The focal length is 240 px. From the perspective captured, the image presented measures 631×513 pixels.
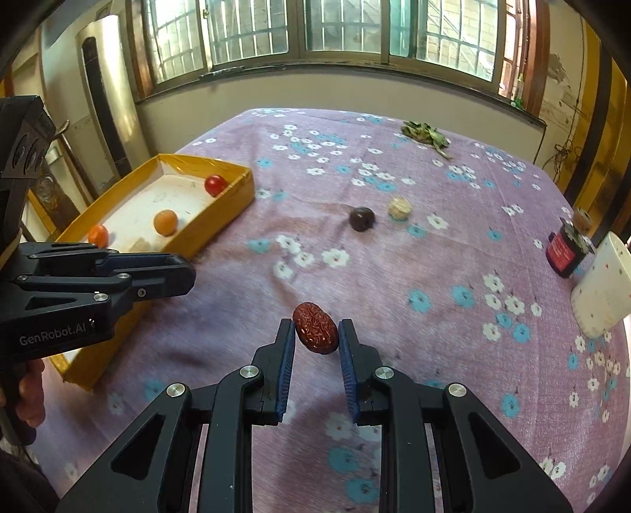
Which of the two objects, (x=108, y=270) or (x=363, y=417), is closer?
(x=363, y=417)

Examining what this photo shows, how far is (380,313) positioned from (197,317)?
0.16 meters

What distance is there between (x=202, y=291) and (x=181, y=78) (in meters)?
1.86

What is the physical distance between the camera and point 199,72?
1.12 meters

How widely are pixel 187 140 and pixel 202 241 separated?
1.73 m

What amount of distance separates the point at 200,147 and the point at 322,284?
0.43 meters

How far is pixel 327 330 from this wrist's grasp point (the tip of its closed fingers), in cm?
1.4

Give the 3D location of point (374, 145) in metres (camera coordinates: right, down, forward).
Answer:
(0.114, -0.221, 0.404)

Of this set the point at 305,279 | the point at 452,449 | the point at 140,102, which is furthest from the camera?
the point at 140,102

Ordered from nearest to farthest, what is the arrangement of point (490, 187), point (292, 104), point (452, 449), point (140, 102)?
point (452, 449) < point (490, 187) < point (292, 104) < point (140, 102)

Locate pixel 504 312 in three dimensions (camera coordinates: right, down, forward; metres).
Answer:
(0.186, 0.048, 0.178)

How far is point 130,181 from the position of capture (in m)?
0.30

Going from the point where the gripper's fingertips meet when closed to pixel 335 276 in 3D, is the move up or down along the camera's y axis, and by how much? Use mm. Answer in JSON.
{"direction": "up", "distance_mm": 25}

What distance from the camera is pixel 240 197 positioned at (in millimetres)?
270

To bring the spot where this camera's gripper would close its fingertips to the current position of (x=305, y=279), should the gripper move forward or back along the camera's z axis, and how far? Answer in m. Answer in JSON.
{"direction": "forward", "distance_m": 0.083}

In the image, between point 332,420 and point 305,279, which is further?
point 305,279

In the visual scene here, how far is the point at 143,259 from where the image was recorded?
0.429 ft

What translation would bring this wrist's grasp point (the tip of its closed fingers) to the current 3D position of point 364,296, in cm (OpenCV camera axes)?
(4.2, -0.9, 7.0)

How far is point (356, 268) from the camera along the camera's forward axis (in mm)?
219

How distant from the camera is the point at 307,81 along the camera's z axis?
3.282ft

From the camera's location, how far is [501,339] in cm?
16.2

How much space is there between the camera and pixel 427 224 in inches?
10.05

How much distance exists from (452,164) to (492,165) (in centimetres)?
13.2

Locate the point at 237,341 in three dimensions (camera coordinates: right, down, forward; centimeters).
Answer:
(-6.0, 6.1, 17.7)

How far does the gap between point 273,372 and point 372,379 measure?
0.04 m

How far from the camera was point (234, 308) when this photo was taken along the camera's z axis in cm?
19.7

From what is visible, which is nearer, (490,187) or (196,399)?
(196,399)
